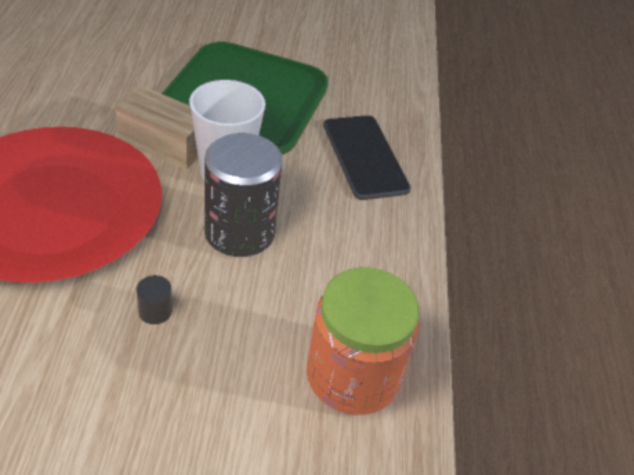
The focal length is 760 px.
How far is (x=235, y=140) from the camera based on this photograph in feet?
2.418

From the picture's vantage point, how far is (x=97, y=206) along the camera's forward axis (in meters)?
0.803

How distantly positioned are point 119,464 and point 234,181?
0.259 m

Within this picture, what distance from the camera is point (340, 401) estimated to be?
0.654m

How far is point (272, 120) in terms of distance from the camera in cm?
93.4

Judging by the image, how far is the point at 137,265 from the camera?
0.760 metres

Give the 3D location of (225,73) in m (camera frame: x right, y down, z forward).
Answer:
(-0.119, -0.214, 0.991)

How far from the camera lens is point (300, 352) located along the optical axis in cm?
71.0

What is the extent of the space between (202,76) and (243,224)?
0.320 meters

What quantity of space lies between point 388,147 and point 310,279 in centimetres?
22.9

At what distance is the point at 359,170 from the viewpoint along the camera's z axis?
34.66 inches

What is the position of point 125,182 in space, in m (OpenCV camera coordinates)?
(-0.207, -0.059, 0.824)

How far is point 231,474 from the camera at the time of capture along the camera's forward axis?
2.046 feet

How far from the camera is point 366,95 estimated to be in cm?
99.6

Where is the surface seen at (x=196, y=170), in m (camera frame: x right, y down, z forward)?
(-0.136, -0.076, 0.863)

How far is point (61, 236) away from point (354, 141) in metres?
0.354

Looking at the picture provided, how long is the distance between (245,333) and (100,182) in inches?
9.81
